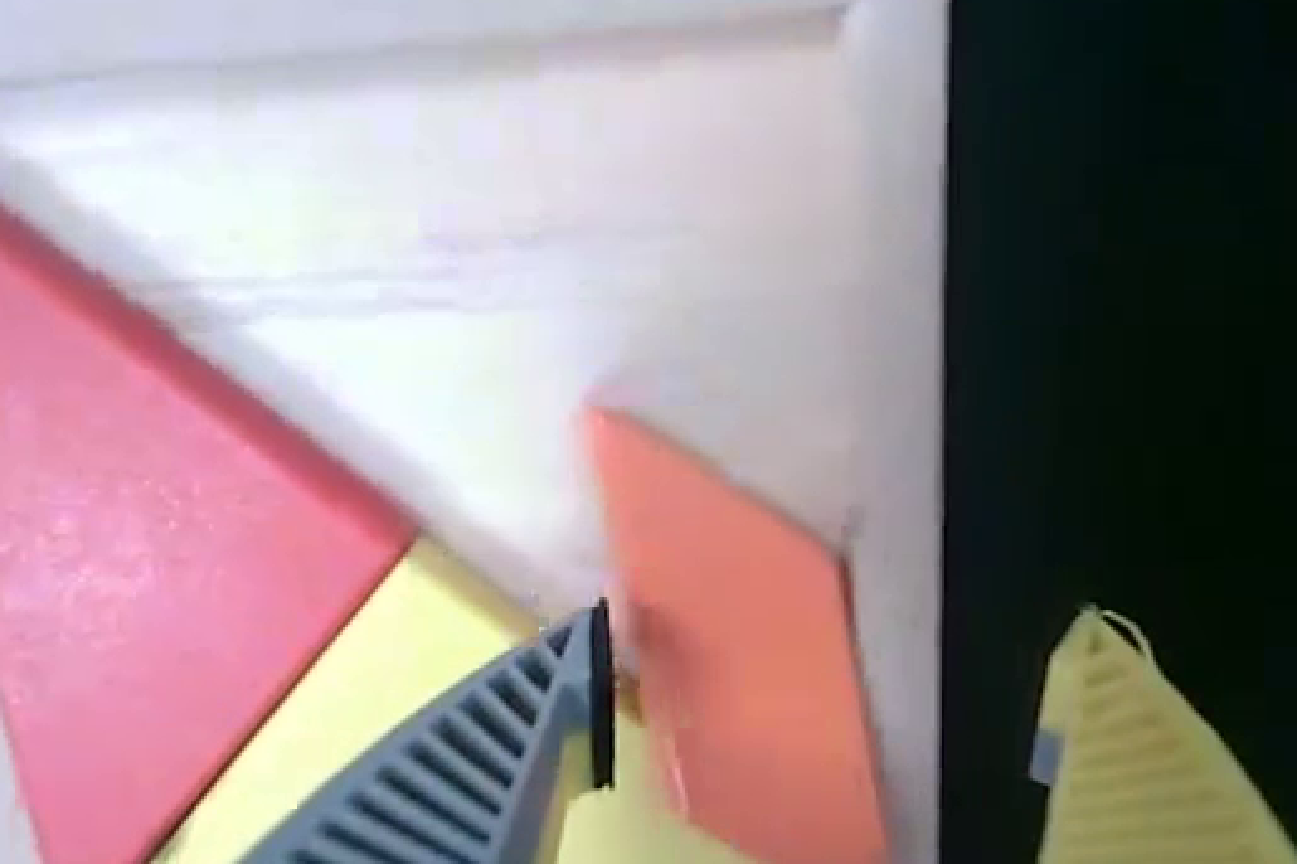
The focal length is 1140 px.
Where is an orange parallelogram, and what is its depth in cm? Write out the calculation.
Pixel: (741, 686)
Edges: (636, 691), (857, 651)
Size in the image = sqrt((857 - 636)**2 + (691 - 651)**2) = 225 px
Actual size ~ 2.8 cm
Distance from the camera = focal length * actual size / size in the image = 1140 * 2.8 / 225 = 14.2 cm
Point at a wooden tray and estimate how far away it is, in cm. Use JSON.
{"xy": [902, 185], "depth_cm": 12.5}
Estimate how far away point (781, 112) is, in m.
0.123
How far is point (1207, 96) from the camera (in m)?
0.128
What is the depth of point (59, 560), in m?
0.126
